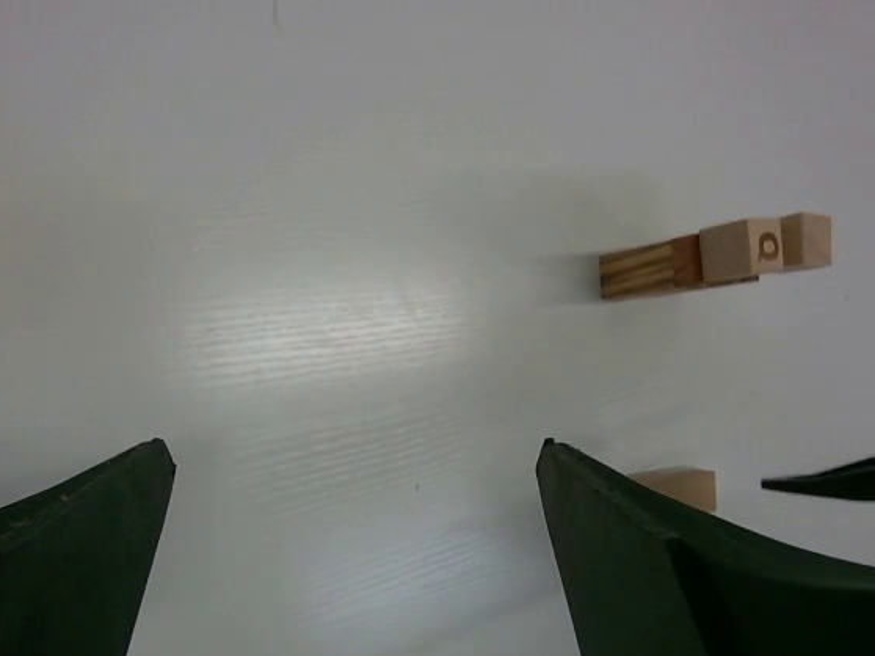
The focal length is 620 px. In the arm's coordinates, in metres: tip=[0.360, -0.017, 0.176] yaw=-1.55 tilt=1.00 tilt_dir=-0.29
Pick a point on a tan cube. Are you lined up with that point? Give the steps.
Tan cube: pixel (740, 250)
Where the gripper would land if lowered straight down: (218, 434)
Offset right in the image ≈ 0.260 m
Offset up in the image ≈ 0.096 m
Image right, in the arm's axes = (cos(yaw), sin(yaw)) = (cos(-1.55), sin(-1.55)) = (0.021, -1.000)
Image up, in the arm's axes = (-sin(yaw), cos(yaw)) = (1.000, 0.021)
Move = offset right × image right + offset up × image up = 0.260 × (0.021, -1.000) + 0.096 × (1.000, 0.021) = (0.101, -0.258) m
Goal = tip + move = (0.360, -0.017) + (0.101, -0.258) = (0.461, -0.275) m
Length of the move = √(0.101² + (-0.258)²) = 0.277 m
Lined up (within 0.02 m)? 0.277 ≥ 0.02, so no
